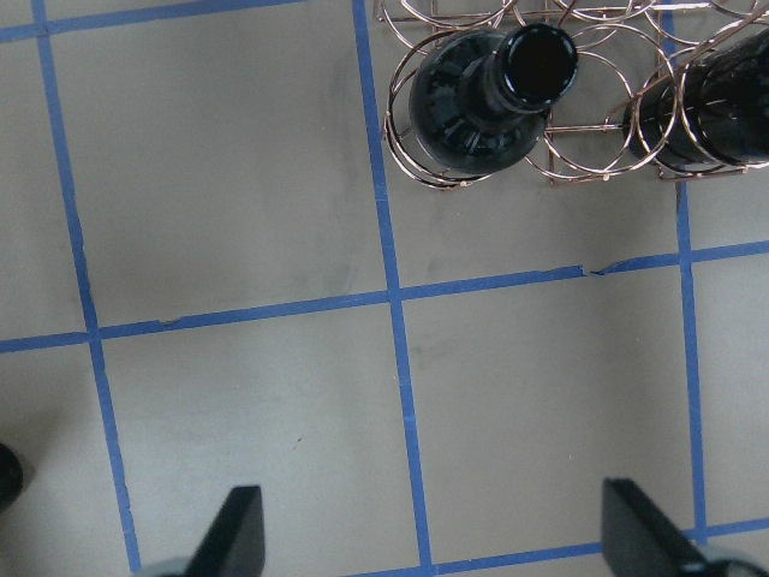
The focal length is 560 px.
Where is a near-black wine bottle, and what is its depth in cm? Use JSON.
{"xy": [487, 87], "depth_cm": 21.1}
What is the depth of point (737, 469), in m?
0.470
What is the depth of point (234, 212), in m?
0.439
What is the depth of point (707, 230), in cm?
44.7
